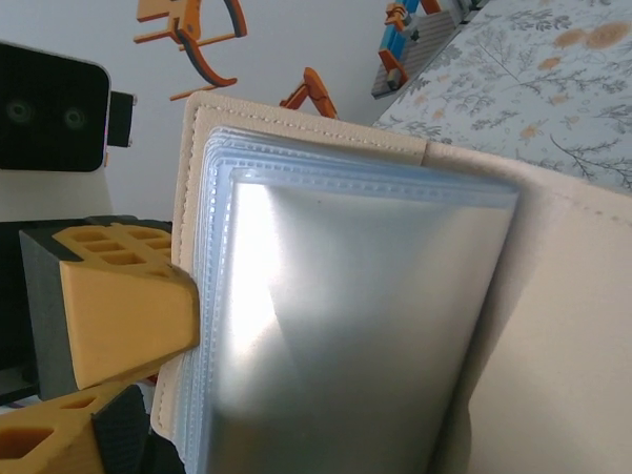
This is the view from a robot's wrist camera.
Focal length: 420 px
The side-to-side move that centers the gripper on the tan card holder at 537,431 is 39 millimetres to the right.
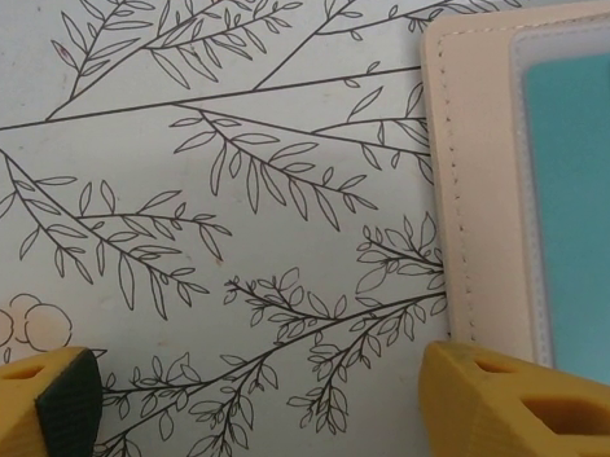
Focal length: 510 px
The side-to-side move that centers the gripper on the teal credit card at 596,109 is 64 millimetres to the right.
